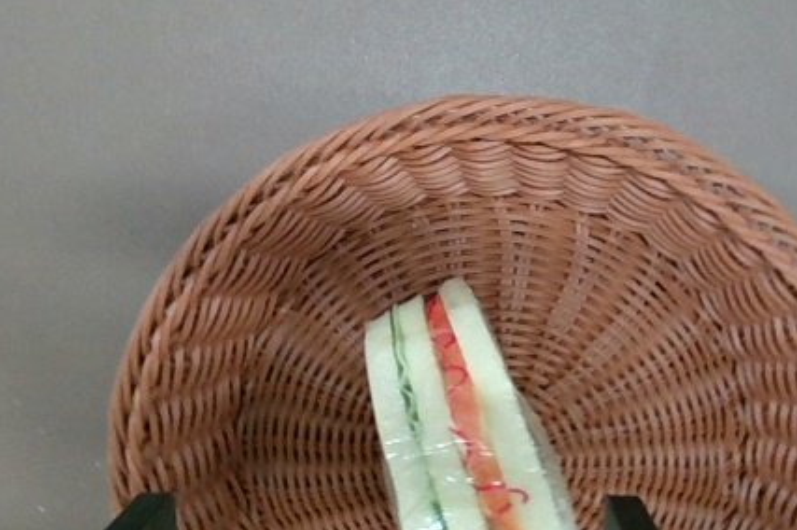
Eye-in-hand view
**Question:** Would the basket at <687, 303> mostly fit inside a crop of the image's left half?
(A) no
(B) yes
**Answer:** A

**Question:** Turning the photo upside down by flipping it top to bottom, on which side would the basket at <687, 303> appear, right or left?
(A) left
(B) right
**Answer:** B

